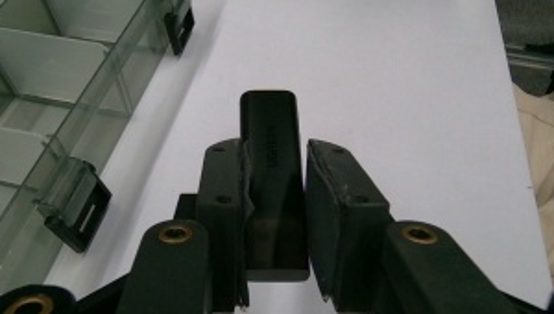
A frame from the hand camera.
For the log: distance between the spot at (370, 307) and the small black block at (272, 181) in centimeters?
3.7
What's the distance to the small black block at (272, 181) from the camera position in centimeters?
10.2
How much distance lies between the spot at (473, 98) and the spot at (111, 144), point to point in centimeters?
18.1
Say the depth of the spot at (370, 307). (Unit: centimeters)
8.4
